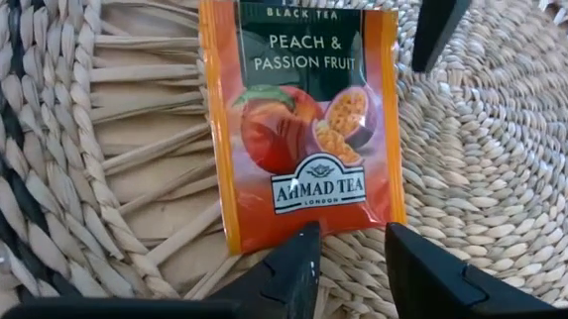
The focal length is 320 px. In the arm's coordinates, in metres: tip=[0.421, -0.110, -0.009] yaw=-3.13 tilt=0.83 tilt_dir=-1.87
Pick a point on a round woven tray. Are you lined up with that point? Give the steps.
Round woven tray: pixel (129, 55)
Going straight down, the gripper lands at: (343, 237)
Gap right in the picture ~ -0.079 m
Gap up in the picture ~ 0.058 m
Picture right, in the arm's axes = (cos(yaw), sin(yaw)) = (cos(-3.13), sin(-3.13)) = (-1.000, -0.012)
Picture up, in the arm's axes = (-sin(yaw), cos(yaw)) = (0.012, -1.000)
Move = gap right * picture right + gap up * picture up = -0.079 * (-1.000, -0.012) + 0.058 * (0.012, -1.000) = (0.080, -0.057) m
Goal = tip + move = (0.421, -0.110) + (0.080, -0.057) = (0.501, -0.167) m
Distance to move = sqrt(0.080**2 + (-0.057)**2) = 0.098 m
Lined up (within 0.02 m)? 0.098 >= 0.02, so no
